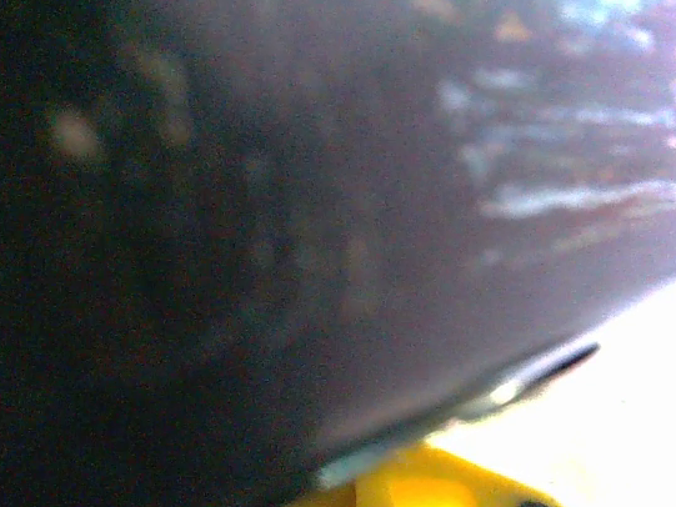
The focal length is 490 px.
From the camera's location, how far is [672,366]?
0.806ft

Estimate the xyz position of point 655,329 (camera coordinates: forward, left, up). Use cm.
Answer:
(23.8, -15.1, -3.6)

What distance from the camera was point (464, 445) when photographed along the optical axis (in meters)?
0.144

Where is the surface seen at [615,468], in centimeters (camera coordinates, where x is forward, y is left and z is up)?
(19.6, -11.0, -8.5)

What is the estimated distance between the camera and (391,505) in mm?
63

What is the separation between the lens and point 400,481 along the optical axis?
0.230 ft

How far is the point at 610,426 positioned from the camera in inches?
7.82

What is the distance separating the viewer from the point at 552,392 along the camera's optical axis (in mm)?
177

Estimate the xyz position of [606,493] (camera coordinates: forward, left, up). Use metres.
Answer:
(0.189, -0.103, -0.092)

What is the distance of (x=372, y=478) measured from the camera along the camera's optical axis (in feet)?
0.226

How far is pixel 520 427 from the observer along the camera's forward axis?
16.2 cm

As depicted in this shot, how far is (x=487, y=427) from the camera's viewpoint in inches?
5.97
